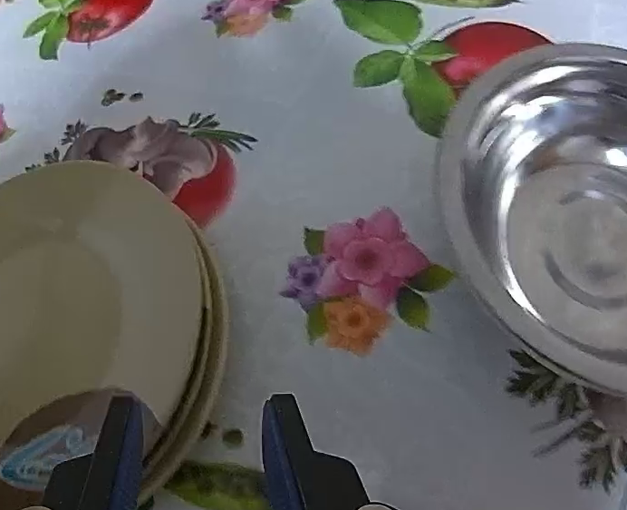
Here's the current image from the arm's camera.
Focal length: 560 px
range to the spot at pixel (289, 268) (millimetres)	207
nearer item, the spot at pixel (387, 145) vs the spot at pixel (345, 392)	spot at pixel (345, 392)
the spot at pixel (73, 405) depth value (millimetres)	169
camera-to-spot at pixel (7, 150) distance (millimetres)	273
the spot at pixel (27, 210) ↔ the spot at pixel (483, 201) distance (millimetres)	179
the spot at pixel (483, 201) depth (millimetres)	182
